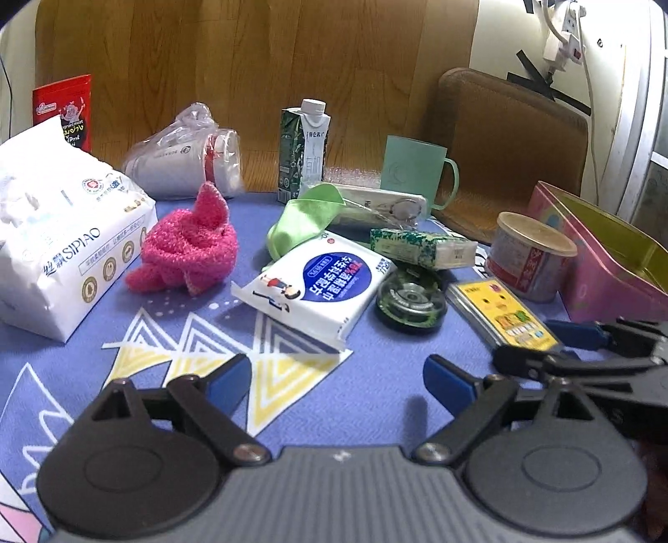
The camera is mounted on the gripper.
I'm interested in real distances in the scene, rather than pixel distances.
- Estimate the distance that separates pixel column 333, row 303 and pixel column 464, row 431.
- 131 mm.
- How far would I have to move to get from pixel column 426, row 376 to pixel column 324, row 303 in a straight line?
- 76 mm.
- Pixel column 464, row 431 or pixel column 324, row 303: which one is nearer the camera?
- Pixel column 464, row 431.
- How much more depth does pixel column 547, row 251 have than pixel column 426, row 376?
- 78 mm.
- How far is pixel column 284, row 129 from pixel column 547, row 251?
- 313 mm.
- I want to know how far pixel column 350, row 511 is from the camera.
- 42 mm.
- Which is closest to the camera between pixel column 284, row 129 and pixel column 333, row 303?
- Pixel column 333, row 303.
